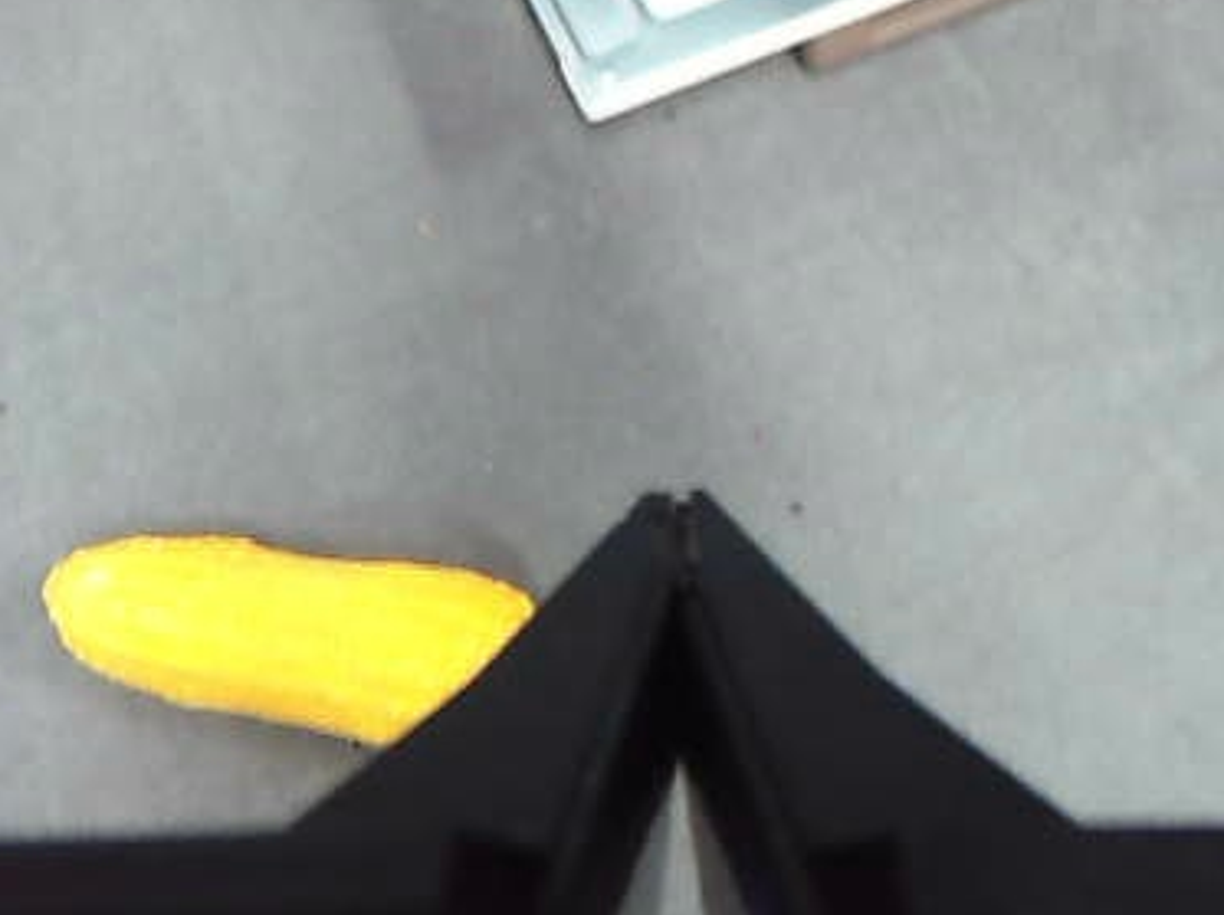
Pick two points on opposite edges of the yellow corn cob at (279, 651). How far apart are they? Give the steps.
Physical size ~ 4.3 cm
Edges: (269, 723), (294, 548)
Apparent size = sqrt((294 - 269)**2 + (723 - 548)**2) = 177 px
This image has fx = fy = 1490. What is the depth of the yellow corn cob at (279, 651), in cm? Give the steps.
Distance from the camera = focal length * physical size / apparent size = 1490 * 4.3 / 177 = 36.2 cm
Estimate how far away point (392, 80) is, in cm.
48.7
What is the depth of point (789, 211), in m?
0.456
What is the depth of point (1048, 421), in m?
0.422
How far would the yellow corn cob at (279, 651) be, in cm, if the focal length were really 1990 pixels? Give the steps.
Distance from the camera = focal length * physical size / apparent size = 1990 * 4.3 / 177 = 48.3 cm
